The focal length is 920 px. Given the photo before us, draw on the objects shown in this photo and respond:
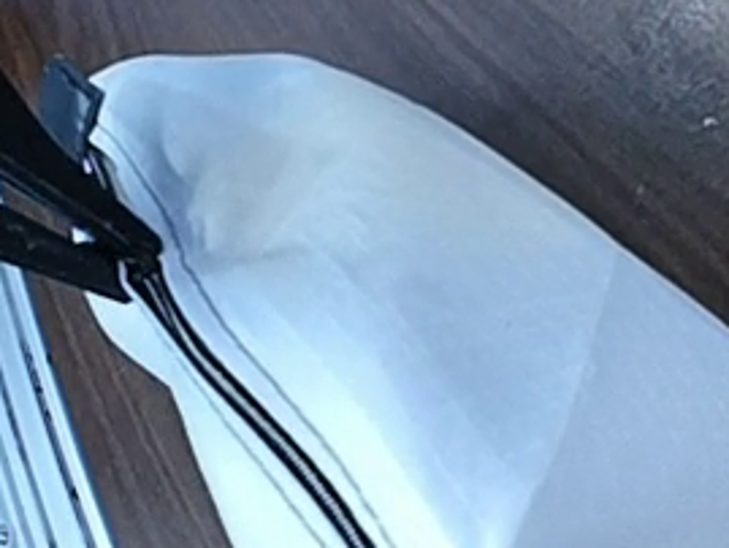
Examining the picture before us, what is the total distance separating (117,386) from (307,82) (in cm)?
21.6

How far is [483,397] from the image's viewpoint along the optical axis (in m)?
0.12

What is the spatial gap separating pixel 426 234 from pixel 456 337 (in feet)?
0.07

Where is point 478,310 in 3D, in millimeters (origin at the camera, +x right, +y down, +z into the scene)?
(16, 5, 128)

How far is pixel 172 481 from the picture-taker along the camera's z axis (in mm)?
335

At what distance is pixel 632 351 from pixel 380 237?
4.2cm

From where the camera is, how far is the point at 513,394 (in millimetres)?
117

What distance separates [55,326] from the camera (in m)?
0.41

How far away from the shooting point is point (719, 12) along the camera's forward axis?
212 mm

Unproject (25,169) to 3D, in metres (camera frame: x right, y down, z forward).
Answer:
(-0.064, -0.019, 0.164)

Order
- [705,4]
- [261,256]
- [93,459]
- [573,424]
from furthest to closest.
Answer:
[93,459] > [705,4] > [261,256] > [573,424]

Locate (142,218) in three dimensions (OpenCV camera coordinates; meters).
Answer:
(-0.044, -0.011, 0.178)

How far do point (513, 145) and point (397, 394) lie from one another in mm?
147

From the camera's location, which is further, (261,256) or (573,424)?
(261,256)

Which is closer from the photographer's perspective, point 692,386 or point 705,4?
point 692,386

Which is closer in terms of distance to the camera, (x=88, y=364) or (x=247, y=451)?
(x=247, y=451)

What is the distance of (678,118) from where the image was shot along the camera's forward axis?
0.712 ft

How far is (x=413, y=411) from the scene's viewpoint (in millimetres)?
116

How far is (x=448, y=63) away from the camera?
270mm

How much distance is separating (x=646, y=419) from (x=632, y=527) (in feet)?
0.05

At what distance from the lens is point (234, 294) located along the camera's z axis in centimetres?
14.6

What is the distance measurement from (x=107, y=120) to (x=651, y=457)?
0.460 feet

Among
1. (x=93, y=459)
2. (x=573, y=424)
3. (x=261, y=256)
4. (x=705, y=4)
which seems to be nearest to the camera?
(x=573, y=424)
